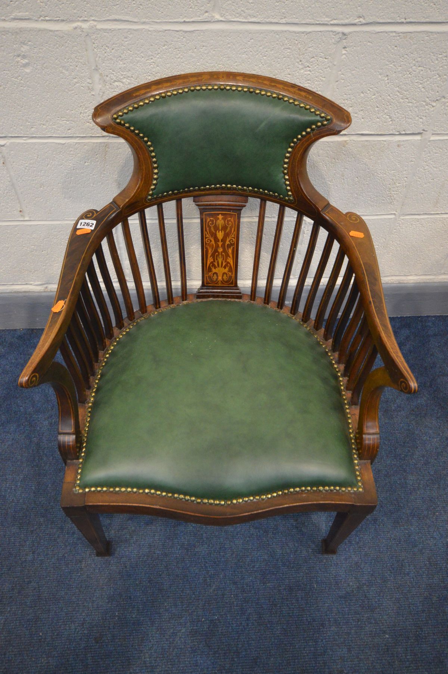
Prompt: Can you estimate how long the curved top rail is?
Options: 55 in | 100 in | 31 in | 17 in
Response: 17 in

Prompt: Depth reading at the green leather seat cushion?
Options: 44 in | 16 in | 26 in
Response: 44 in

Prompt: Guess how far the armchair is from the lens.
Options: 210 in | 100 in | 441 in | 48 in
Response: 48 in

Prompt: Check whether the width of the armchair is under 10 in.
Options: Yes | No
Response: No

